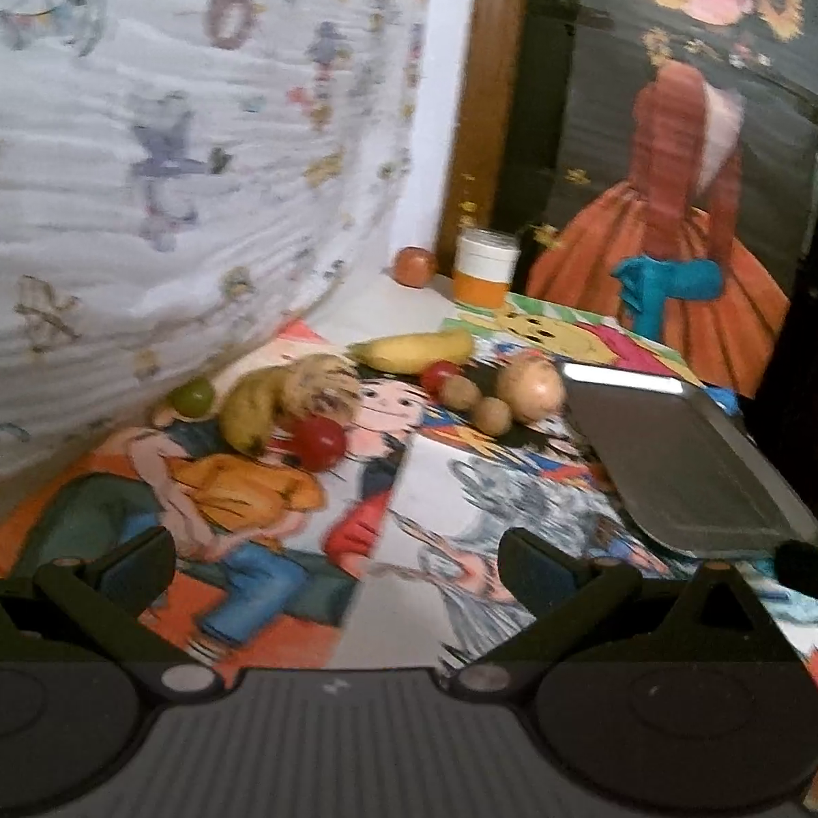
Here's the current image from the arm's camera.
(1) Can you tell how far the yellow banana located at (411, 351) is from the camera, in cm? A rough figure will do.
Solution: Approximately 42 centimeters.
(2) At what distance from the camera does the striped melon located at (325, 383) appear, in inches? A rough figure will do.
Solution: Approximately 12 inches.
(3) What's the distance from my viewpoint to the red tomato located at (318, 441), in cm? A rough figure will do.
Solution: Approximately 28 centimeters.
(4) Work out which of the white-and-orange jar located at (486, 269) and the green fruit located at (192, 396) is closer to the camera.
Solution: The green fruit.
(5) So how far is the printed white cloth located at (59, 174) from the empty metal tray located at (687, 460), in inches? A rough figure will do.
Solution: Approximately 18 inches.
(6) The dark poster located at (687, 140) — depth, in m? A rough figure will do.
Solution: Approximately 0.69 meters.
